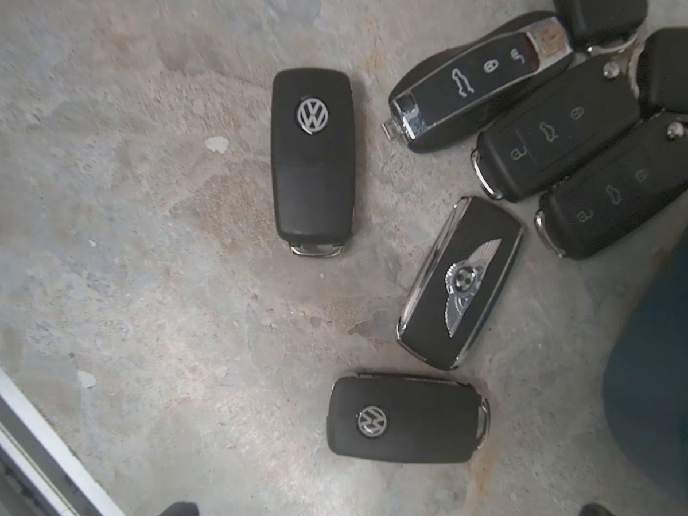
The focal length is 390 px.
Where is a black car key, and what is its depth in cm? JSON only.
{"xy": [470, 81], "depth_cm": 15.8}
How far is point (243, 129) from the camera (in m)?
0.17
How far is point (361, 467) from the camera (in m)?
0.18
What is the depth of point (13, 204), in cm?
16.8
